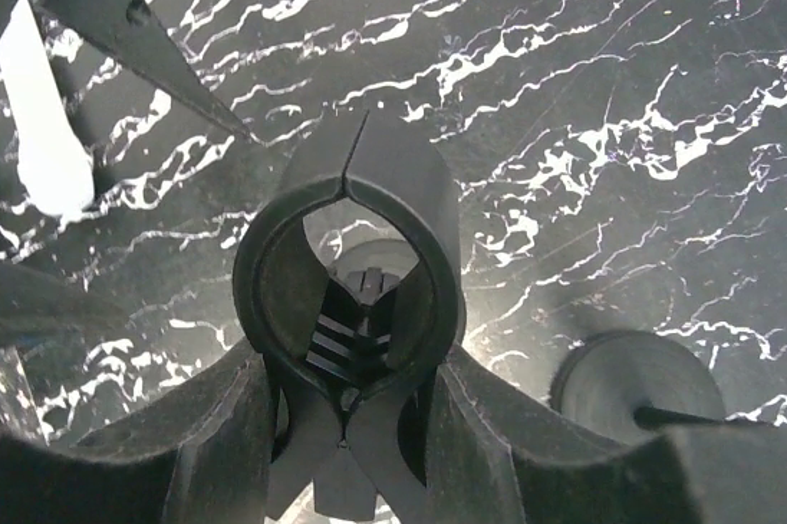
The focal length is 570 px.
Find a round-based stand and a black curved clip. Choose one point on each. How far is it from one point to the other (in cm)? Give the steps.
Round-based stand: at (621, 373), depth ≈ 37.8 cm
Black curved clip: at (352, 346), depth ≈ 13.5 cm
Difference in the image plane ≈ 18.9 cm
Depth difference = 37.8 - 13.5 = 24.3 cm
Distance = sqrt(difference in the image plane^2 + depth difference^2) = sqrt(18.9^2 + 24.3^2) = 30.8 cm
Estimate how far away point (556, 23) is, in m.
0.433
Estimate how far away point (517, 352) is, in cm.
40.1
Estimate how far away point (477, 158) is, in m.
0.422
